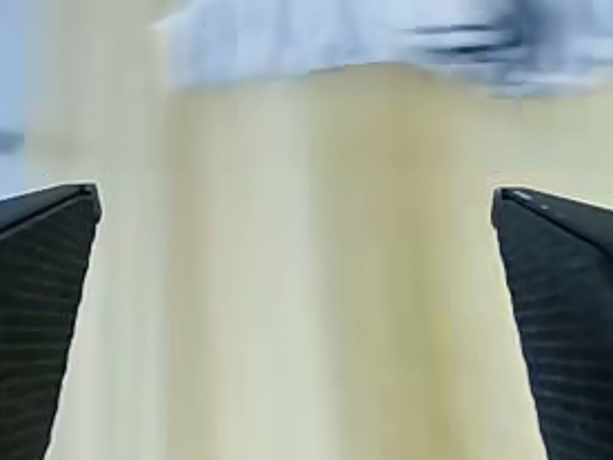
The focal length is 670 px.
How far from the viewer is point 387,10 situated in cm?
19.2

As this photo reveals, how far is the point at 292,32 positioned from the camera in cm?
23.9

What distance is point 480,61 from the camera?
16.1 cm

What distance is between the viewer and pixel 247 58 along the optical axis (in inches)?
10.72

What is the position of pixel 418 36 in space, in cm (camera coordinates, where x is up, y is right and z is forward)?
(5.3, 3.1, 18.1)

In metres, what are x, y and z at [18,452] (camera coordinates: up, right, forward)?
(-0.025, -0.033, 0.080)

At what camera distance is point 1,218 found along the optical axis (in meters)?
0.079

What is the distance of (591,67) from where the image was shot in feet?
0.438

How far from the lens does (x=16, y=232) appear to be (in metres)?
0.078

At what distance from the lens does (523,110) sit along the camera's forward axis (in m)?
0.149

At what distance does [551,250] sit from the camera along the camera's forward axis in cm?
8.1

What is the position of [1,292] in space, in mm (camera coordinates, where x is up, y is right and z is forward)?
(-7, -33, 74)
